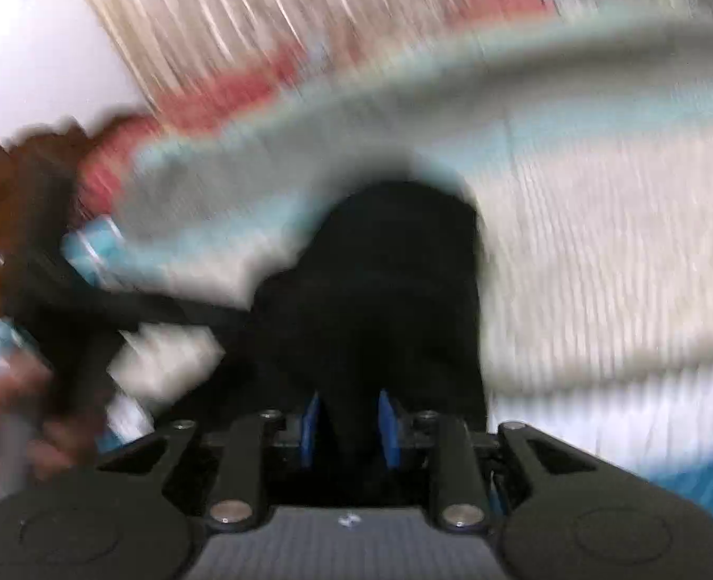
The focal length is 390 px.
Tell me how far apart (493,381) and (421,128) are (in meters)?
0.43

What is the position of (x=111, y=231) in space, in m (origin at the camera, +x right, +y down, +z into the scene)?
(-0.562, -0.144, 0.773)

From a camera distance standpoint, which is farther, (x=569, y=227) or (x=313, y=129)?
(x=313, y=129)

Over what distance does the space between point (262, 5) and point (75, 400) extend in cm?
132.3

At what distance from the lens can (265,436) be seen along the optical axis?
0.08 m

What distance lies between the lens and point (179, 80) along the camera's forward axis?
1.26 meters

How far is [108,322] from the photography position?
164 mm

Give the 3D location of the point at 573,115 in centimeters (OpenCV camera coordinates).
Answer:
(25.0, -20.6, 37.3)

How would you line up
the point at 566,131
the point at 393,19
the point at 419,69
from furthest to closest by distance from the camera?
the point at 393,19 > the point at 419,69 > the point at 566,131

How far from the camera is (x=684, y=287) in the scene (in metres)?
0.17

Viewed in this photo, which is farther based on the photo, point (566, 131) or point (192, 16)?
point (192, 16)

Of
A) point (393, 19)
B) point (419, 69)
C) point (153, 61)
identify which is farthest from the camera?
point (153, 61)

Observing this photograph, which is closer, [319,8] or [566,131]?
[566,131]

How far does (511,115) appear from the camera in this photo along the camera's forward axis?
441mm

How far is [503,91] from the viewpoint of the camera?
481mm

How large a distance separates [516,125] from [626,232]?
25.0 centimetres

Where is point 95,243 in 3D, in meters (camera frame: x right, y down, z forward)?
(-0.593, -0.115, 0.751)

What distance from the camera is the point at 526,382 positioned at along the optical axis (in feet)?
0.62

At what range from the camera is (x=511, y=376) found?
195 millimetres

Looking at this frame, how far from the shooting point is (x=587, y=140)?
0.33m

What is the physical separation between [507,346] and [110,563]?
0.21m

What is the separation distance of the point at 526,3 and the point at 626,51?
0.47 meters

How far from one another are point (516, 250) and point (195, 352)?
0.968 ft
